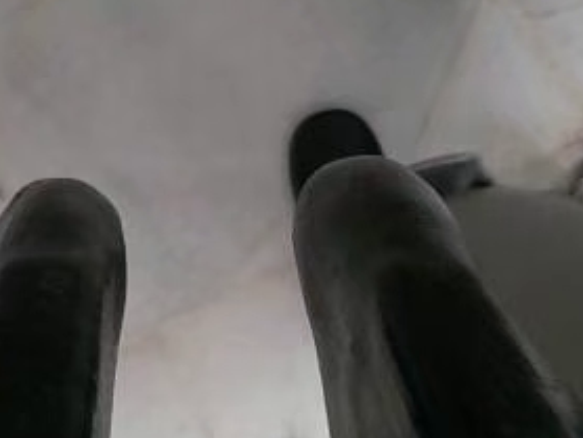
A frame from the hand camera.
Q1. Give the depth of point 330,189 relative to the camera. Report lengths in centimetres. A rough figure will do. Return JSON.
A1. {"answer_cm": 10}

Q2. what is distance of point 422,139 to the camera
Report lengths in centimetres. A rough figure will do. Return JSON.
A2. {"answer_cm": 65}

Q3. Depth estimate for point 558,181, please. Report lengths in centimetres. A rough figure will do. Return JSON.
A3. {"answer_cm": 66}

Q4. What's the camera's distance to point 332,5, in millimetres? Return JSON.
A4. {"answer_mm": 625}

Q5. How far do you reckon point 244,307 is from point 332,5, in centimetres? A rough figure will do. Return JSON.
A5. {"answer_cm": 23}

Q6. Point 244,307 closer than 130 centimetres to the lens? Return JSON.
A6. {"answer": true}

